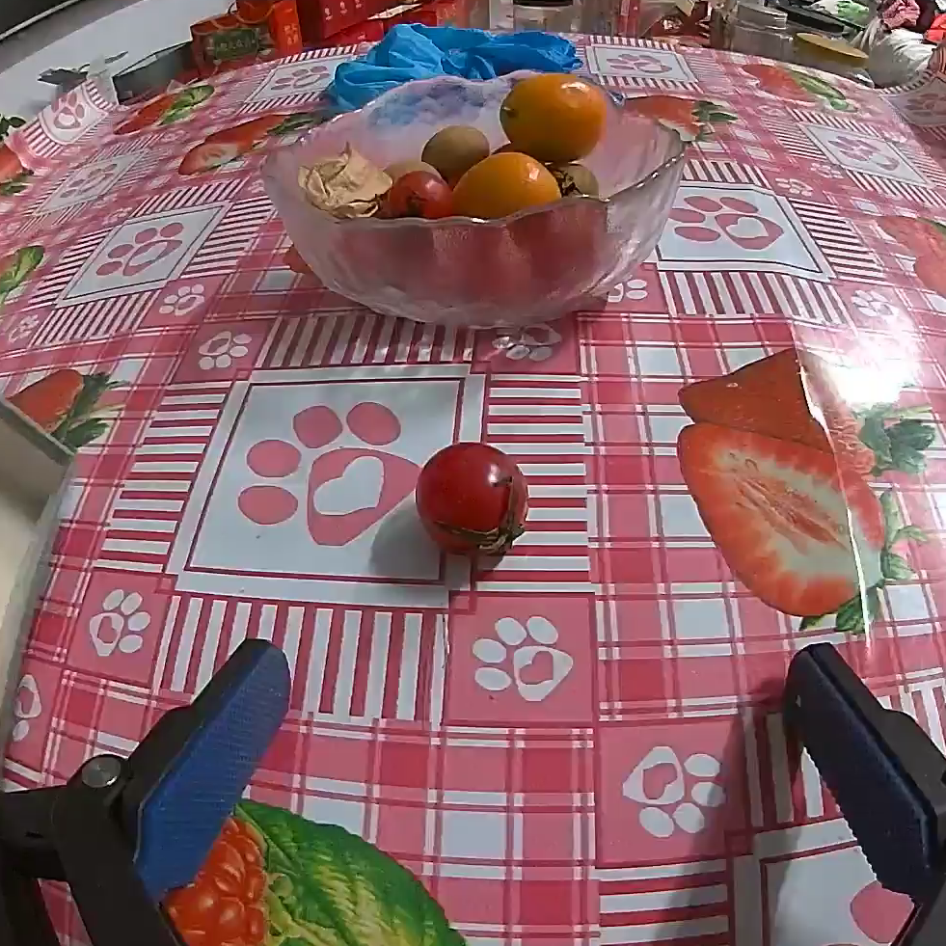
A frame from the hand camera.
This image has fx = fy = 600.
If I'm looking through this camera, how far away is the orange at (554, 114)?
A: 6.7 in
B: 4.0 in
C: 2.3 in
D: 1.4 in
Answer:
A
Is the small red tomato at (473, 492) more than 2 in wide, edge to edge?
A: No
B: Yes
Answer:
A
